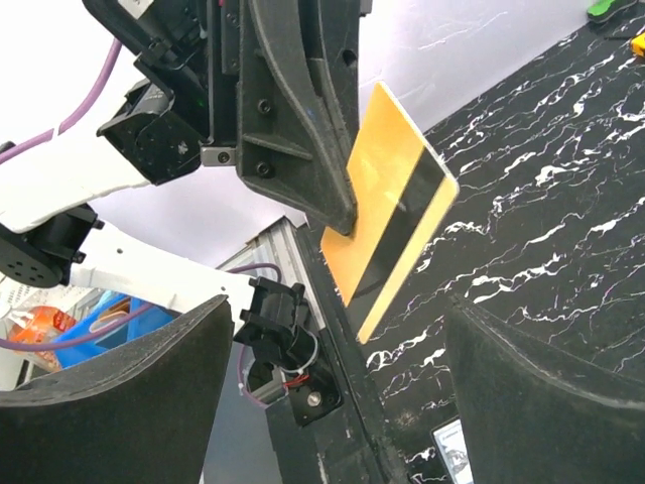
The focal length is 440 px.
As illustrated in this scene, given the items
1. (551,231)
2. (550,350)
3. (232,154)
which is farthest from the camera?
(551,231)

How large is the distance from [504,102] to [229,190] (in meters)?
0.514

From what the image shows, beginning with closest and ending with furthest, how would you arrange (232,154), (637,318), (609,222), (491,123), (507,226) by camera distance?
(232,154) < (637,318) < (609,222) < (507,226) < (491,123)

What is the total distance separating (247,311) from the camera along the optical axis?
1.708 ft

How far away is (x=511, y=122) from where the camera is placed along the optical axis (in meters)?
0.714

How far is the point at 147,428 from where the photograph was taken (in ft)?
0.278

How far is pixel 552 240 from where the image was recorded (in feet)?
1.776

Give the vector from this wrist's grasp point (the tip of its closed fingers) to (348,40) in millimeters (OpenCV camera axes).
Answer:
(7, -111, 47)

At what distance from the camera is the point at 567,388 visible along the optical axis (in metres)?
0.069

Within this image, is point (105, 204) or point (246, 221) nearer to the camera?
point (105, 204)

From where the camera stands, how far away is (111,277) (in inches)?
18.48

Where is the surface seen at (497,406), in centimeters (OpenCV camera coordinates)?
(3.9, 3.7, 9.5)

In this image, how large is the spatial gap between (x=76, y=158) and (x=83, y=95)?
0.363m

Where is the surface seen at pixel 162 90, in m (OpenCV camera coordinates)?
(-0.102, -0.097, 0.285)

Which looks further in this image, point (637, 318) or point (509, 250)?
point (509, 250)

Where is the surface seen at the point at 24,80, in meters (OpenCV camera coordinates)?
(-0.409, -0.222, 0.617)

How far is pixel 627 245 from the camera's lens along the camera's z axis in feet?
1.596

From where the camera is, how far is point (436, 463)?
0.452 meters

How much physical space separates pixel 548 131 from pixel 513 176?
0.099m

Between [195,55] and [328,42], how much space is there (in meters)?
0.125

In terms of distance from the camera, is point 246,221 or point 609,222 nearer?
point 609,222

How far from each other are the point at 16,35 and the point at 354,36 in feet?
1.946

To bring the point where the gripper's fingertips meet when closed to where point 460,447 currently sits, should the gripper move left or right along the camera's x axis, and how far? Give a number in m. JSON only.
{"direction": "right", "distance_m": 0.137}

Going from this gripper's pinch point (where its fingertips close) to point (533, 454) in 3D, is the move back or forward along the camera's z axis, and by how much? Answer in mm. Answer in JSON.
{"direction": "back", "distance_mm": 72}

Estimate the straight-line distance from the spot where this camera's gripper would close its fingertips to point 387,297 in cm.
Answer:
1.8

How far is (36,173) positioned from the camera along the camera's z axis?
0.369 meters

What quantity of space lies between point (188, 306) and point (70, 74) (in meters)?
0.391
